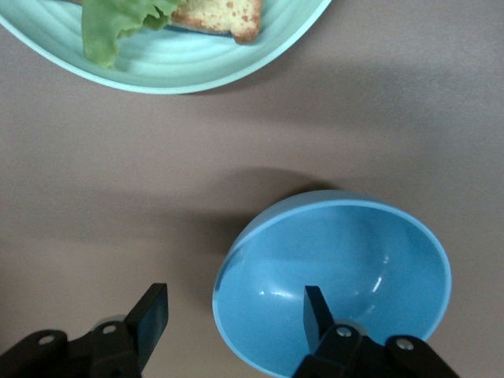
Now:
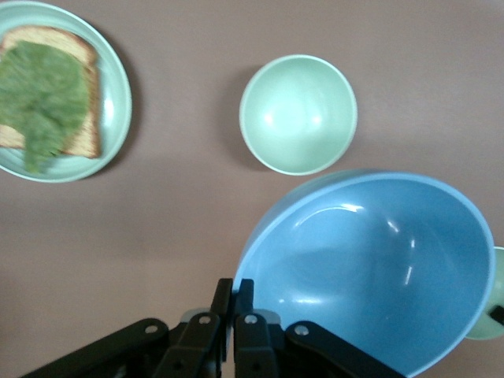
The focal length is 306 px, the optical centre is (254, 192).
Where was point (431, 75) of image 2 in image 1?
out of view
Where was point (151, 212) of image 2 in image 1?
[332, 177]
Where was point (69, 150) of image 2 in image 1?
[198, 14]
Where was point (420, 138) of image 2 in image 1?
out of view
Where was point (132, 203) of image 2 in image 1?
[298, 156]
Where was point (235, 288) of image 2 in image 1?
on the gripper
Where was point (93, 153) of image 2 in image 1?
[254, 27]
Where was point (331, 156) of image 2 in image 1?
out of view
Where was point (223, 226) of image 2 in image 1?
[461, 217]
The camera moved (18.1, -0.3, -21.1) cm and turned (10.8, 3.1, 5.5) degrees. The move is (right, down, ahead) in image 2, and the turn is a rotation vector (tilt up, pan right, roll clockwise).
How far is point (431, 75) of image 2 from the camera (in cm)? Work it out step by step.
Same point in image 1: out of view, so can't triangulate
Depth ≈ 40.7 cm
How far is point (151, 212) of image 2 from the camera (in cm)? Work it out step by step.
Same point in image 1: (332, 177)
Lens distortion: small
Corrected for the turn = (332, 177) rotated by (-10.8, -3.1, -5.5) degrees = (316, 228)
Parallax in x = 316 - 151 = 165 px
Pixels from centre = 316 - 254 = 62 px
Depth = (focal length · move right - pixels from centre · move ahead) / parallax = (306 · 18.1 - 62 · (-21.1)) / 165 = (5538.6 - (-1308.2)) / 165 = 6846.8 / 165 = 41.5 cm
